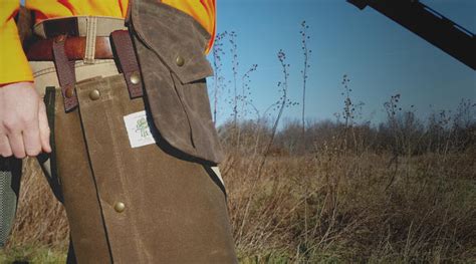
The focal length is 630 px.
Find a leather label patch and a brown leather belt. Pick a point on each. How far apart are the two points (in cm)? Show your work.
Leather label patch: at (139, 129), depth ≈ 104.8 cm
Brown leather belt: at (69, 48), depth ≈ 108.4 cm
Offset across the image ≈ 18.8 cm
Depth offset = 108.4 − 104.8 = 3.6 cm
Total distance = √(offset across the image² + depth offset²) = √(18.8² + 3.6²) = 19.1 cm
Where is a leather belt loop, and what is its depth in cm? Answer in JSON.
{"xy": [64, 73], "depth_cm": 106.9}
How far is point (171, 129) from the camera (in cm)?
104.2
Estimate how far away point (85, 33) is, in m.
1.090
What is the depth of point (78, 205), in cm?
106.1
